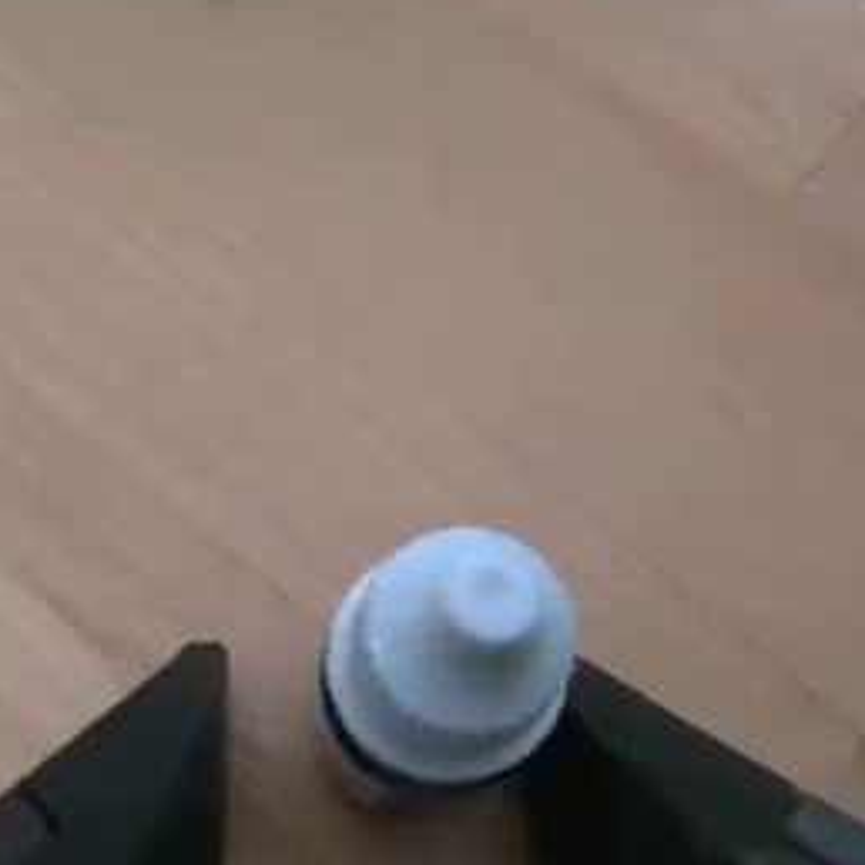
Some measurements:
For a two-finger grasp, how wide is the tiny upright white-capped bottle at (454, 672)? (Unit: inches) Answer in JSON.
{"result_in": 0.8}

